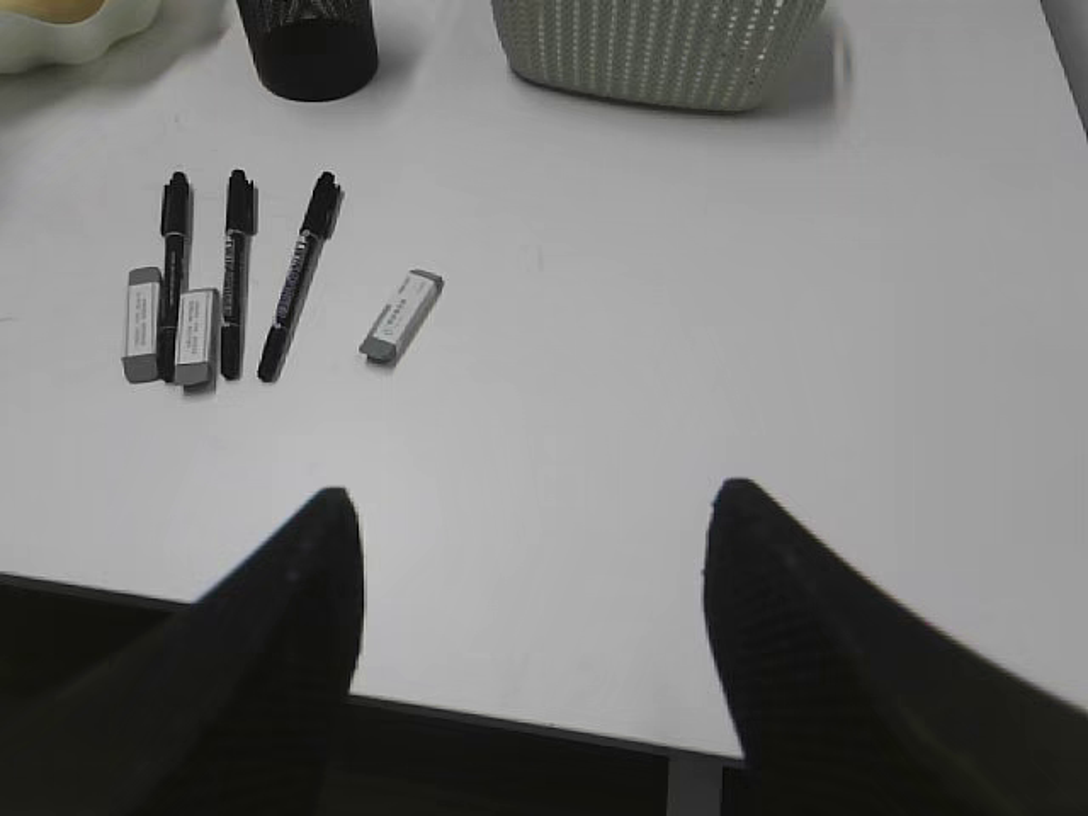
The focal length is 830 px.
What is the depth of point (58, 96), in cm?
50.7
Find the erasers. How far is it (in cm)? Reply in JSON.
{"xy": [403, 317], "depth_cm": 40.5}
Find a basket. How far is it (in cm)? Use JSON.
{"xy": [663, 41], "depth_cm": 46.9}
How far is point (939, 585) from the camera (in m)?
0.34
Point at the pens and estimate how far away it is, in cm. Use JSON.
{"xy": [232, 274], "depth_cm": 42.2}
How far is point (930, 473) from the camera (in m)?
0.37
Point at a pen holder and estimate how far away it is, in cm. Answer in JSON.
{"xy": [310, 41], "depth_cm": 48.3}
